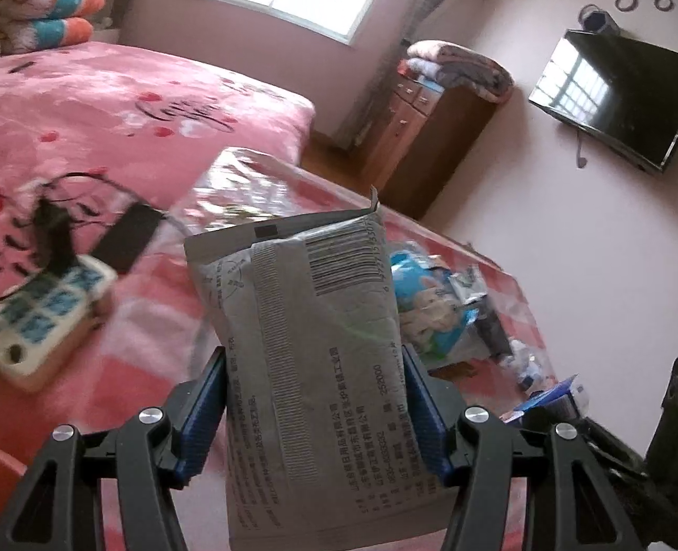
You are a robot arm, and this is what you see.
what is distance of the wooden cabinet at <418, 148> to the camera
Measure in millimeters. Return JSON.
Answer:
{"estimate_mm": 1531}
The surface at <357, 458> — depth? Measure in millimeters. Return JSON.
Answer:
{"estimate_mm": 89}
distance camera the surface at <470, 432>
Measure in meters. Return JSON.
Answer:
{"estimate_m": 0.070}
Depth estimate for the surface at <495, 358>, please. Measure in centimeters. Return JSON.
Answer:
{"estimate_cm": 36.8}
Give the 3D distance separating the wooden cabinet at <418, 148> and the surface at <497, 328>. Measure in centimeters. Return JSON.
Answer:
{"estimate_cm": 141.7}
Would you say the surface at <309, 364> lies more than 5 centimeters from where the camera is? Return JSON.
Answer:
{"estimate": true}
